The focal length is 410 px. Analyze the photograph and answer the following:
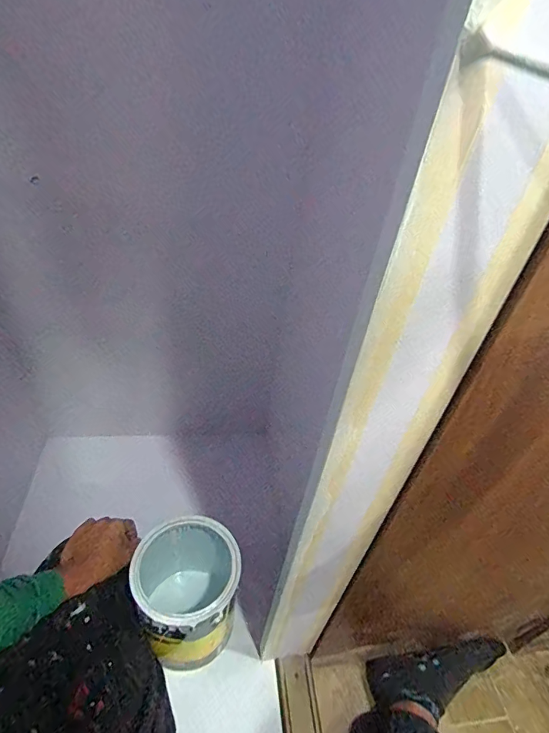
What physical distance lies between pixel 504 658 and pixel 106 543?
0.81m

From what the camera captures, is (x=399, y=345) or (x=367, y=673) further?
(x=367, y=673)

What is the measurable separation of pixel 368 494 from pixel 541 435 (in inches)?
16.14

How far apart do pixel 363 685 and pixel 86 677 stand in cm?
50.3

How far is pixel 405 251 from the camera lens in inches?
9.09

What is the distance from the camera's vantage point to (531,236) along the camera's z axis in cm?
23.7

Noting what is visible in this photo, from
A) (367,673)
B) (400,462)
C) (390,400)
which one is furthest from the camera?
(367,673)

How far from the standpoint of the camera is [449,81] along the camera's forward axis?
7.10 inches

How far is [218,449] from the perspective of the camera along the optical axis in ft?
2.83

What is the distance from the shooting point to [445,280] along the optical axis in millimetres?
247

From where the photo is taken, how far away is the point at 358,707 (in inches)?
29.34

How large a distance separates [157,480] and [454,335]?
0.72 m

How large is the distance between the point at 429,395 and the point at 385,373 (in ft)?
0.17

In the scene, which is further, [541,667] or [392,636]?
[541,667]

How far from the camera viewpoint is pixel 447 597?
71.6cm

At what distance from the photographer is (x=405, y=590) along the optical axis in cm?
74.1

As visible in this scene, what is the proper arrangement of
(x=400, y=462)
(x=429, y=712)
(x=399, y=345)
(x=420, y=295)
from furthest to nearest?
(x=429, y=712)
(x=400, y=462)
(x=399, y=345)
(x=420, y=295)

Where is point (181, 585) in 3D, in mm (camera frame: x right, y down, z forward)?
(-173, 409, 770)

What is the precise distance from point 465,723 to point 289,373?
75.0 cm

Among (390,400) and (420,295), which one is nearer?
(420,295)

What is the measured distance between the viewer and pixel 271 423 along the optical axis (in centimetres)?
85.2

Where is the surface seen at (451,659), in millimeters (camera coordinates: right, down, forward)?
(321, 530, 745)

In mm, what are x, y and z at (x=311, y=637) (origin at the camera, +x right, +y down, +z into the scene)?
(59, 439, 667)
